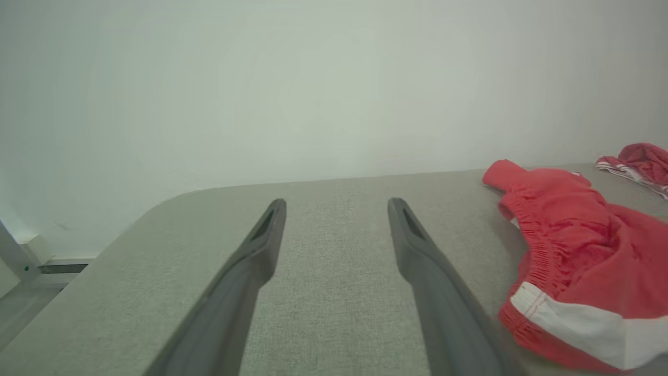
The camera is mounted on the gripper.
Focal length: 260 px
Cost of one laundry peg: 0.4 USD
Is pixel (119, 326) nearer to the point the photo was taken from than pixel (272, 65)? Return JSON. -> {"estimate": true}
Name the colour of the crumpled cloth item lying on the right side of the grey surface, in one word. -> Red
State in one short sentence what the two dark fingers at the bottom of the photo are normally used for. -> They are used for gripping and picking up objects.
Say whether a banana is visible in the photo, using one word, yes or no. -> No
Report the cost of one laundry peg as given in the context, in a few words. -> 0.4 USD
Range to the spot at (261, 78), in cm? Return JSON. -> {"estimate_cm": 56.3}
